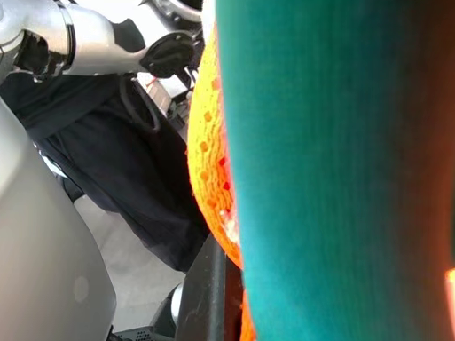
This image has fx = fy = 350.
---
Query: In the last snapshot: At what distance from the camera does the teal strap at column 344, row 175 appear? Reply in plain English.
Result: Looking through the camera, the teal strap at column 344, row 175 is about 6.0 cm away.
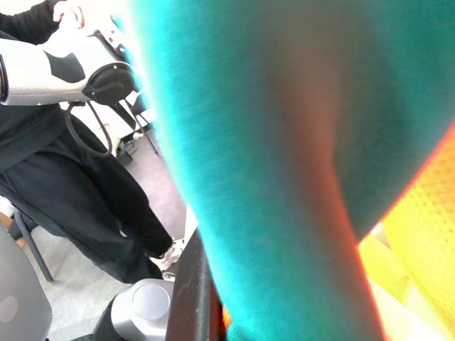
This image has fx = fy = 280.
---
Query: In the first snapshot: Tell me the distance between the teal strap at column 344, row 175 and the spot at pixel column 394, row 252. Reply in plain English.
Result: The distance of the teal strap at column 344, row 175 from the spot at pixel column 394, row 252 is about 1.7 cm.
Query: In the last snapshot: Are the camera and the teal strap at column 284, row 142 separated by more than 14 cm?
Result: No.
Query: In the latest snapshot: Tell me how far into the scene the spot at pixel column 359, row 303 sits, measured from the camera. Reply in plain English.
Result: Along the camera's viewing axis, the spot at pixel column 359, row 303 is 6.0 cm out.
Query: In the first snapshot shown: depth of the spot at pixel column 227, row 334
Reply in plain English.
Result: Measured from the camera, the spot at pixel column 227, row 334 is 7.2 cm away.
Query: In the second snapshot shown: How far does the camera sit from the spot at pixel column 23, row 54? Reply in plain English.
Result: Seen from the camera, the spot at pixel column 23, row 54 lies at a depth of 28.1 cm.
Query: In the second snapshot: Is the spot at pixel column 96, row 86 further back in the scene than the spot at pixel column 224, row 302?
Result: Yes.
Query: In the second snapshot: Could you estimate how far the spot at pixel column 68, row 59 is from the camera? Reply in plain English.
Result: The spot at pixel column 68, row 59 has a depth from the camera of 31.4 cm.
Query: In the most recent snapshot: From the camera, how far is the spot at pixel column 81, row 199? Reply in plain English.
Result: The image puts the spot at pixel column 81, row 199 at a depth of 82.3 cm.
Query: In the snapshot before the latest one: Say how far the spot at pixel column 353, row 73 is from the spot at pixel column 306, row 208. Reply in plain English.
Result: The spot at pixel column 306, row 208 lies at a distance from the spot at pixel column 353, row 73 of about 2.5 cm.
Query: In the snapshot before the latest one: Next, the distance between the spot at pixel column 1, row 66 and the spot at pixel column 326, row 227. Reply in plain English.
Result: The real-world distance between the spot at pixel column 1, row 66 and the spot at pixel column 326, row 227 is approximately 31.0 cm.
